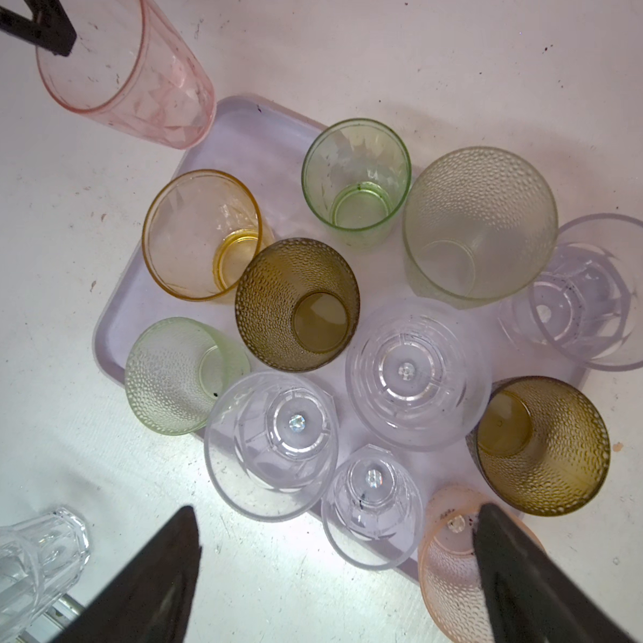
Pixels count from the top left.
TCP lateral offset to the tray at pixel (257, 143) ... 3 in left.
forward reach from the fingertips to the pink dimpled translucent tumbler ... 7 in.
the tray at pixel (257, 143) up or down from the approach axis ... Up.
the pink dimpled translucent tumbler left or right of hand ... Left.
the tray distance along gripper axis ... 12 in.
